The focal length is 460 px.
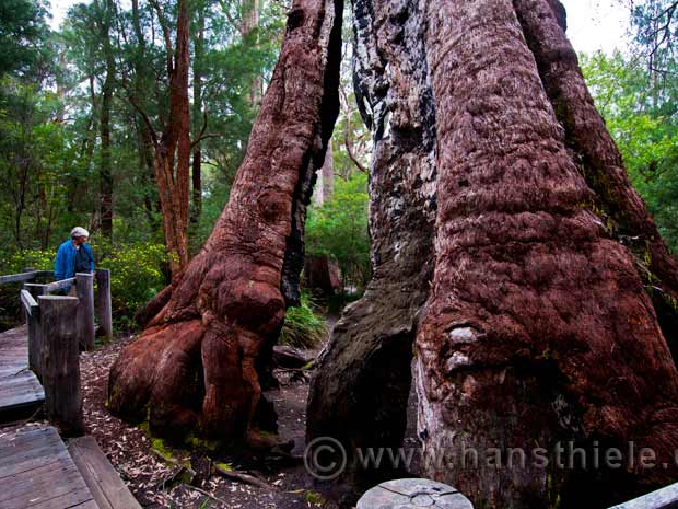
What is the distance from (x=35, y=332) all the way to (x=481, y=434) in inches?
158

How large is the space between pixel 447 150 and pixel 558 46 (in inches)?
63.4

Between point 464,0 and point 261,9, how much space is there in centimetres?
2242

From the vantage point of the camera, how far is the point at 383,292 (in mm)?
4042

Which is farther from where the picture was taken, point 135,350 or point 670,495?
point 135,350

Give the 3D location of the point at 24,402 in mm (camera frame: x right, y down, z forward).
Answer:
(-2521, 1184, 3765)

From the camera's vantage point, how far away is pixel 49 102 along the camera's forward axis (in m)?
15.0

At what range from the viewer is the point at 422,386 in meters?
2.52

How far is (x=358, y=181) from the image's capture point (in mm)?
17866

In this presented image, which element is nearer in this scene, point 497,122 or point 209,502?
point 497,122

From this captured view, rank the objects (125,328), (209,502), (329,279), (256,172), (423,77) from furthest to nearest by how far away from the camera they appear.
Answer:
(329,279), (125,328), (256,172), (423,77), (209,502)

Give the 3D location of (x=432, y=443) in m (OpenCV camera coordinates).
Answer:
(0.48, 0.97, 2.37)

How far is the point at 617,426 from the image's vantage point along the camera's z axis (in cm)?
211

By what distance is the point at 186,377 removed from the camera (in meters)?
4.46

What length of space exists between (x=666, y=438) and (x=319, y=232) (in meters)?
12.7

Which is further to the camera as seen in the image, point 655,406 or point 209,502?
point 209,502

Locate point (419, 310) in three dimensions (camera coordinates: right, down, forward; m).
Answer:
(0.63, 0.44, 3.63)

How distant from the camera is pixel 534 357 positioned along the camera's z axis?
7.43ft

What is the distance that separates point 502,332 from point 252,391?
2.86m

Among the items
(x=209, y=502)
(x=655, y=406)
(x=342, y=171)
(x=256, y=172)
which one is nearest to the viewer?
(x=655, y=406)

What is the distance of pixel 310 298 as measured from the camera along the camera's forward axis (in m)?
12.7

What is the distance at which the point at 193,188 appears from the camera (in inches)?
569

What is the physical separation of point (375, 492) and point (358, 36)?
5024 mm
